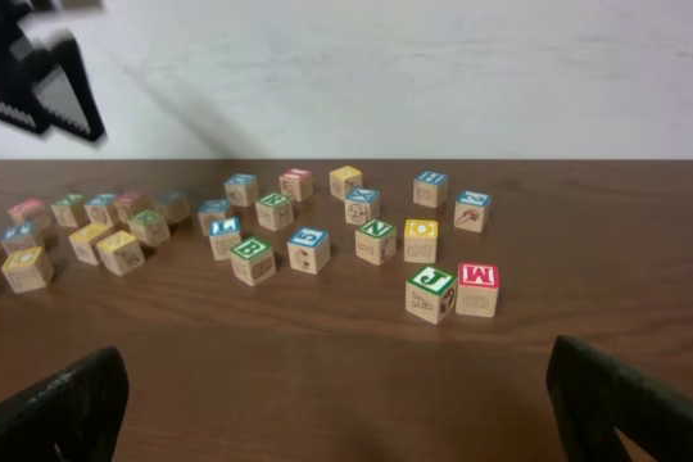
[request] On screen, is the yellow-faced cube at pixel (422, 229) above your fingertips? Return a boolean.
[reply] True
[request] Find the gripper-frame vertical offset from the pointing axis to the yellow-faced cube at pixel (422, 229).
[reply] 91 mm down
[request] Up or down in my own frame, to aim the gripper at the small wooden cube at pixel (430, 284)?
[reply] Down
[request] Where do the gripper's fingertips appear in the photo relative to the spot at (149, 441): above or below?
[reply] Above
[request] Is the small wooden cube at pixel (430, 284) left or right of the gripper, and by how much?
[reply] 78 mm right
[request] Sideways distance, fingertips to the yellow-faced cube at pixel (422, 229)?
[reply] 87 mm right
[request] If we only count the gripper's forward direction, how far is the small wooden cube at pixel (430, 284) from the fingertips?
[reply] 205 mm
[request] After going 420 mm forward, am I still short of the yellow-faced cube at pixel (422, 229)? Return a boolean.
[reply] False
